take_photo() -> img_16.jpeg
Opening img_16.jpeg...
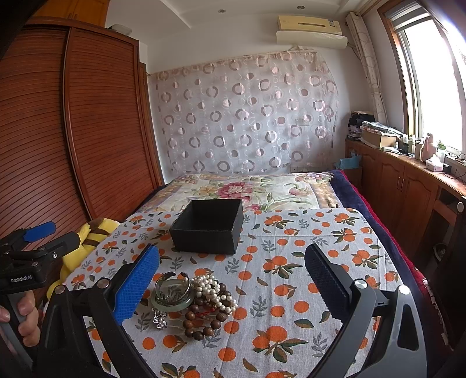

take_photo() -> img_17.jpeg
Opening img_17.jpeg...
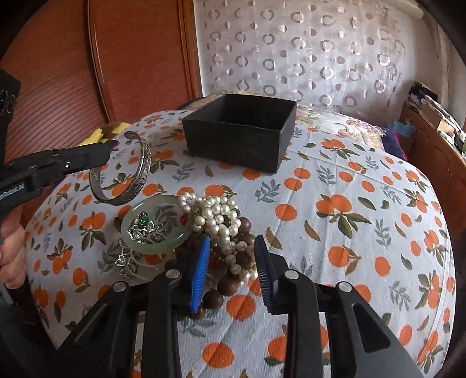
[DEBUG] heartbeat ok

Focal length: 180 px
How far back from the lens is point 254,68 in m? 1.67 m
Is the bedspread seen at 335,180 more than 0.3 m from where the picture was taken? no
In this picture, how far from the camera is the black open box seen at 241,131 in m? 0.18 m
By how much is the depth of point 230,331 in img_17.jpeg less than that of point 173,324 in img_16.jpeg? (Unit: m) 0.10 m
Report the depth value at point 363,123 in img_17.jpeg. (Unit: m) 0.96 m
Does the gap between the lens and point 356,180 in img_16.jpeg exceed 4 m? no
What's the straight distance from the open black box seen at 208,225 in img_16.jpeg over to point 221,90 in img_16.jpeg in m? 1.99 m
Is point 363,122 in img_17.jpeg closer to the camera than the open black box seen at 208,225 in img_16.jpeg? no
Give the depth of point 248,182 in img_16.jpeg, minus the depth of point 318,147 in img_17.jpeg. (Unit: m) 1.15 m
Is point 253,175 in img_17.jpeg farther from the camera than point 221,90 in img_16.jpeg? no
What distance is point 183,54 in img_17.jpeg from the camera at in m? 0.96 m
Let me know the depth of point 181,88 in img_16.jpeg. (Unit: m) 1.93 m
